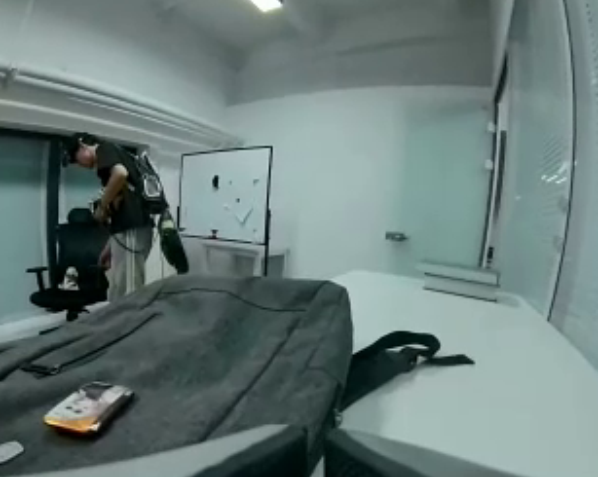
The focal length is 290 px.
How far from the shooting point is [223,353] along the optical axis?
263mm

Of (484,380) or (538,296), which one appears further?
(538,296)

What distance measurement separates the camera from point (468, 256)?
2532 millimetres

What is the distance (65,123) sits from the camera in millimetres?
2302

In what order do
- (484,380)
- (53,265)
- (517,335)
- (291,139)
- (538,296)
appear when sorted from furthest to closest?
(291,139) > (53,265) > (538,296) > (517,335) > (484,380)

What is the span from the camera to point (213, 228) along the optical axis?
309.6 cm

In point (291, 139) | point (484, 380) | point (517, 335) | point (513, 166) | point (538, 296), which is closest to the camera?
point (484, 380)

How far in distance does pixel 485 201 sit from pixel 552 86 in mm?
1988

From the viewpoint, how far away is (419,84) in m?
2.792

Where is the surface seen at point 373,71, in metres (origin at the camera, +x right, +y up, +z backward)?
(0.787, 1.870, -3.035)

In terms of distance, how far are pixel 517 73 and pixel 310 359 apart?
6.391ft

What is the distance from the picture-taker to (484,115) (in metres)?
2.482

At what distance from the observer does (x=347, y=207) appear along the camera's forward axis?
123.07 inches

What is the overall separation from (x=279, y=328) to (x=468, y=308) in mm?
565

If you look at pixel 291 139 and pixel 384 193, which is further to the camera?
pixel 291 139

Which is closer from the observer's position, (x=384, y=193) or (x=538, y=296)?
(x=538, y=296)

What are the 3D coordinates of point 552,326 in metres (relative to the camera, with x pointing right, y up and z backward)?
(0.600, -0.191, -0.535)

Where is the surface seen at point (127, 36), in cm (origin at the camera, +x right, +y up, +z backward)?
(-177.7, 214.4, -259.8)

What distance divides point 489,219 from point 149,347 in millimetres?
2890

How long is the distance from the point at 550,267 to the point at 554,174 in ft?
0.940

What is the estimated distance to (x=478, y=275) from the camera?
2.604 ft

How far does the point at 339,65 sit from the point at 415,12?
105.6cm

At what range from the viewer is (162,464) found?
0.061m
